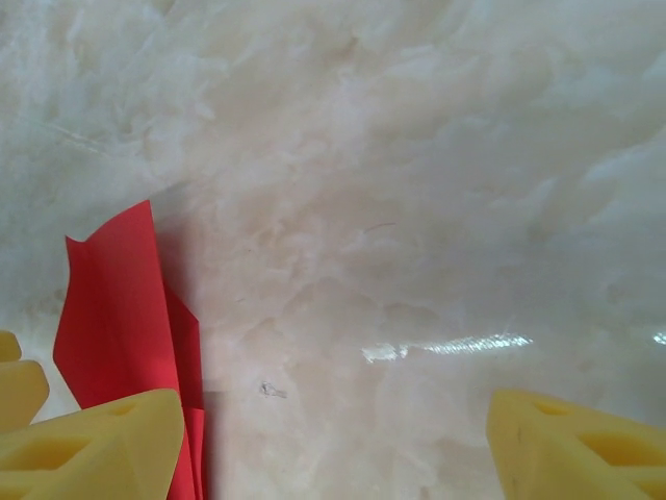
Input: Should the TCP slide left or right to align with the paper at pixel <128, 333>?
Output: left
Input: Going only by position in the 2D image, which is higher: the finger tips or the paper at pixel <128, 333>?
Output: the paper at pixel <128, 333>
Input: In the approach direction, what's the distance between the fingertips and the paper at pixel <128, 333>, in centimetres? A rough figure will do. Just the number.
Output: 10
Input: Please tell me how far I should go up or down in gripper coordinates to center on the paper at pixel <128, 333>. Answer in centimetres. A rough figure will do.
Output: down by 5
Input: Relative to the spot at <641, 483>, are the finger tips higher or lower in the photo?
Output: higher
